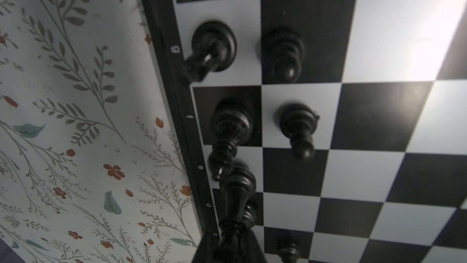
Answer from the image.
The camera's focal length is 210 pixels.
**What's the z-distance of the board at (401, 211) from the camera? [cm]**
Its depth is about 11.1 cm.

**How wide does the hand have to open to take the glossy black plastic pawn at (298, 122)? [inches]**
Something like 0.5 in.

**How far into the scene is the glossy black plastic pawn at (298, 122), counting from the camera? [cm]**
Somewhere near 8.6 cm.

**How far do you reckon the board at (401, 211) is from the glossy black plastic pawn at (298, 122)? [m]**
Just about 0.081 m.

